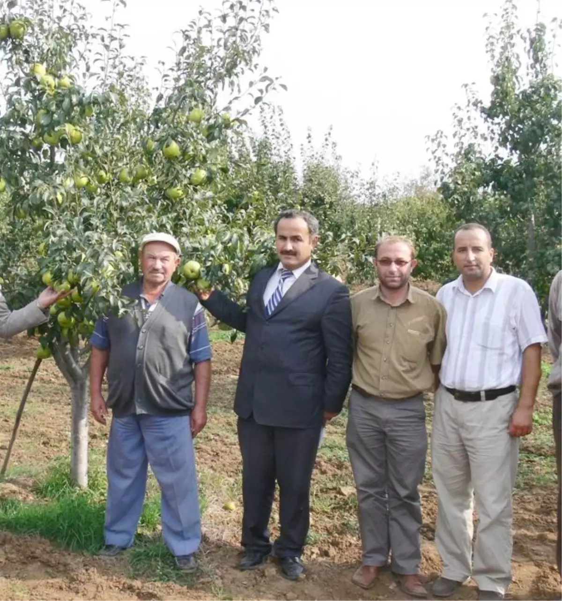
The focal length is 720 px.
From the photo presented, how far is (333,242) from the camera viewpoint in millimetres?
4789

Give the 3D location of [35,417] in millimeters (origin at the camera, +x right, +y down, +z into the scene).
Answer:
(-2554, 1217, 7504)

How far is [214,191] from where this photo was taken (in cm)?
458

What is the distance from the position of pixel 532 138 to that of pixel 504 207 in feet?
2.51

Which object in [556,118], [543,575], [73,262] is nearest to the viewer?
[73,262]

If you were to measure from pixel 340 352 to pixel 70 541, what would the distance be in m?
2.05

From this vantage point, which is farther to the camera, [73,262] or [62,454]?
[62,454]

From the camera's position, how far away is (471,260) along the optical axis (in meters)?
3.82

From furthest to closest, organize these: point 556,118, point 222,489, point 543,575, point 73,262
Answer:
point 556,118
point 222,489
point 543,575
point 73,262

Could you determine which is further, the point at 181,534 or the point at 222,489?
the point at 222,489

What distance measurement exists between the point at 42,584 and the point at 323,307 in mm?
2154

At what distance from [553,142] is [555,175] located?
0.38 metres

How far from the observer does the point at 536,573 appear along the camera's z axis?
437cm

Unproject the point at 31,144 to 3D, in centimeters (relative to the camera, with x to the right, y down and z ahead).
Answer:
(-148, -92, 427)

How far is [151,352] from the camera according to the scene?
4.01 metres

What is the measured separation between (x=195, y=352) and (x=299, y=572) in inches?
55.5

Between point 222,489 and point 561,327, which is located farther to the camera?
point 222,489

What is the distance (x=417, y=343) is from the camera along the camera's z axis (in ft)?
12.8

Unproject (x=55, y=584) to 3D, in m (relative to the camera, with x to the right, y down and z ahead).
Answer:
(-1.23, 1.55, 3.93)

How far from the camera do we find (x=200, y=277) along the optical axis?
4062mm

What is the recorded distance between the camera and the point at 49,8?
4.43 m

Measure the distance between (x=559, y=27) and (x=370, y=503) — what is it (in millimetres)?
5425

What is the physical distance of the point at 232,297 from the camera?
15.0 feet
